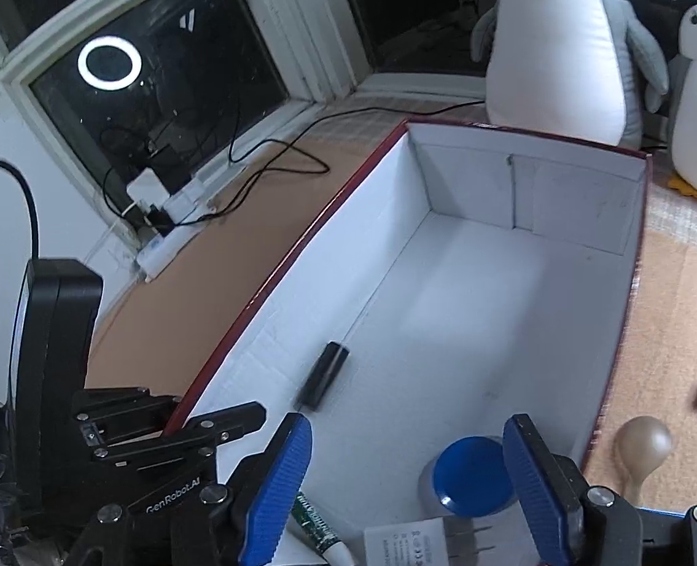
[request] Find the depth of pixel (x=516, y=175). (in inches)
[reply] 10.4 inches
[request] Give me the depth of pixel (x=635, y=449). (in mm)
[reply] 161 millimeters
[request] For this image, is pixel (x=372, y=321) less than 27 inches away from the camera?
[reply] Yes
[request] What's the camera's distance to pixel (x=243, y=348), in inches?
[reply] 8.3 inches
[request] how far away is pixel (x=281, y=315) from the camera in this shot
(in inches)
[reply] 9.2 inches
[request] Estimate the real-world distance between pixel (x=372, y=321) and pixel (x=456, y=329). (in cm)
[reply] 6.7 centimeters
